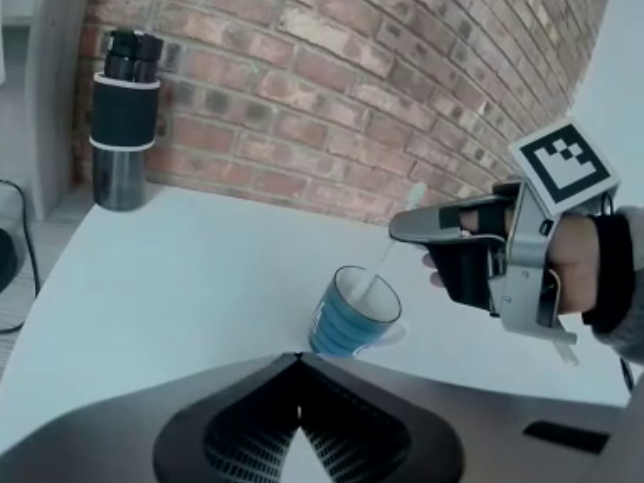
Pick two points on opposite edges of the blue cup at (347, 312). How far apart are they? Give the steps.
Actual span ≈ 7.2 cm
Endpoints: (320, 299), (388, 333)
Span in pixels = √((388 - 320)² + (333 - 299)²) = 76 px
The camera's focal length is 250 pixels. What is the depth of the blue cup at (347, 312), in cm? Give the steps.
Depth = focal length · actual span / span in pixels = 250 · 7.2 / 76 = 23.7 cm
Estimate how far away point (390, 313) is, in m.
0.247
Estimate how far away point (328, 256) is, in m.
0.464
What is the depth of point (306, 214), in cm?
56.9
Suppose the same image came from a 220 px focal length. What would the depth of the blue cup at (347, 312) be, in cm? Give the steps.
Depth = focal length · actual span / span in pixels = 220 · 7.2 / 76 = 20.8 cm
